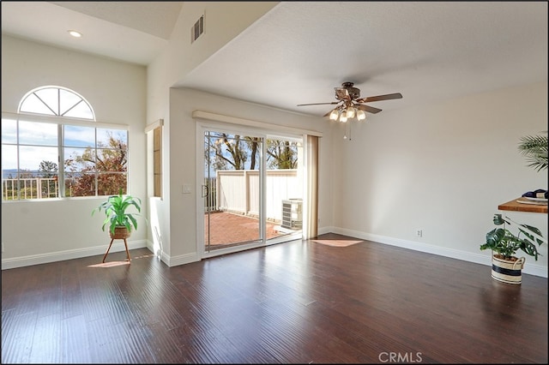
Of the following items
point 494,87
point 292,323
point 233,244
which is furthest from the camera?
point 233,244

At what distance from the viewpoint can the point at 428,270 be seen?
139 inches

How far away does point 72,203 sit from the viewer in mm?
3662

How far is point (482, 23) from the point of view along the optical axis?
2018mm

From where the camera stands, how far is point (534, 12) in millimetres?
1635

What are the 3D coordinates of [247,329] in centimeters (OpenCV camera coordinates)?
(-22, 121, 212)

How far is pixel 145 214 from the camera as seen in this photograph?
178 inches

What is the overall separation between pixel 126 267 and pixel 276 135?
323 cm

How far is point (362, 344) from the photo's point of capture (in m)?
1.92

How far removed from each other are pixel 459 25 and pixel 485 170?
2.56m

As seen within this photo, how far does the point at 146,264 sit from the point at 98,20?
10.4 feet

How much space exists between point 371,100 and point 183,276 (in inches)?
128

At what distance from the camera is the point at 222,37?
227 centimetres

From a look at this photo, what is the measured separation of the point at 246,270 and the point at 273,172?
251 centimetres

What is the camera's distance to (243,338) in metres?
1.98

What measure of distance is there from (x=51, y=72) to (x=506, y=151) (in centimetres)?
521

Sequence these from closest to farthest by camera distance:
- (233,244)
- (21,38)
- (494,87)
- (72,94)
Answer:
1. (21,38)
2. (72,94)
3. (494,87)
4. (233,244)

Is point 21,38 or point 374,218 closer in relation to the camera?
point 21,38

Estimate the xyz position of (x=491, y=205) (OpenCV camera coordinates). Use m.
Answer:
(3.14, 0.33, 3.72)

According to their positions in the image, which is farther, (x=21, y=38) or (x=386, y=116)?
(x=386, y=116)

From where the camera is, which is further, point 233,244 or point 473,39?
point 233,244

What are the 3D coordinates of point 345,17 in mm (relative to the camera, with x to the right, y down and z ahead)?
(549, -1280, 1998)

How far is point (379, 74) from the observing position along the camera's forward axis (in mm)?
3104
